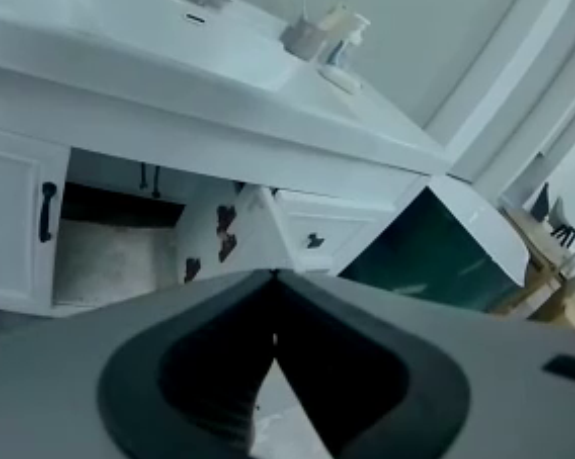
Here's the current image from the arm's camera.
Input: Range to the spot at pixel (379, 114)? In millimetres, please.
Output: 626 mm.
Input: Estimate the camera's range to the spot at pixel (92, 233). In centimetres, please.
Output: 70 cm.
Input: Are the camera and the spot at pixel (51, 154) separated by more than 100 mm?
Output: Yes.
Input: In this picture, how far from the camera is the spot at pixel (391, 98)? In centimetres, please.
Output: 123 cm.
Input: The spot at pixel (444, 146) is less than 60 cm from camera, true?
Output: No.
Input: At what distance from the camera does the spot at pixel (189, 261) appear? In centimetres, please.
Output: 70 cm.
